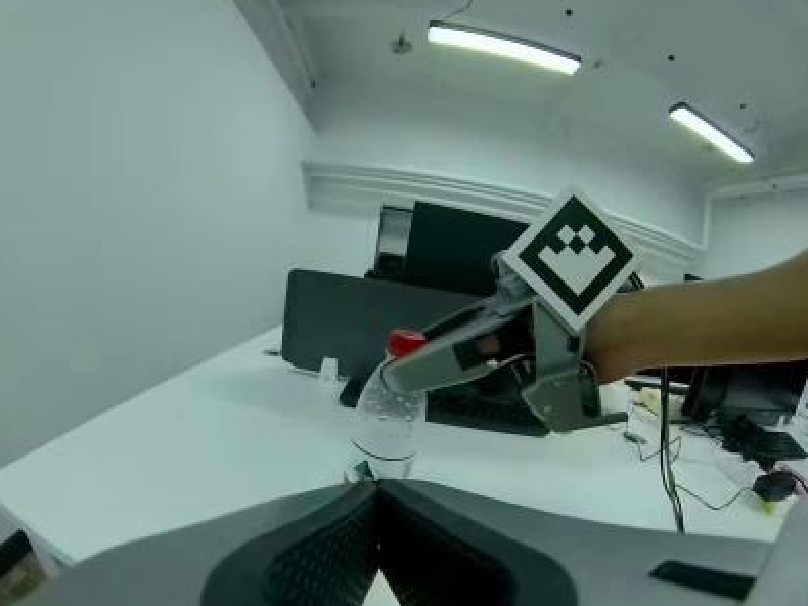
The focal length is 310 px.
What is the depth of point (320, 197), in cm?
345.7
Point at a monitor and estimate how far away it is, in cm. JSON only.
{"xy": [453, 242], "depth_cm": 75.5}
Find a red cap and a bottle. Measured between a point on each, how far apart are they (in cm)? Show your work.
Red cap: pixel (401, 340), depth: about 24.6 cm
Bottle: pixel (389, 422), depth: about 24.6 cm
Gap in the image plane: about 6.8 cm
Depth gap = 24.6 - 24.6 = 0.0 cm
Straight-line distance = sqrt(gap in the image plane^2 + depth gap^2) = sqrt(6.8^2 + 0.0^2) = 6.8 cm
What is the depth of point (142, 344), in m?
1.234
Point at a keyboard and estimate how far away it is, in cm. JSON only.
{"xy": [449, 406], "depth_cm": 62.8}
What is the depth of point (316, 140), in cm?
321.1
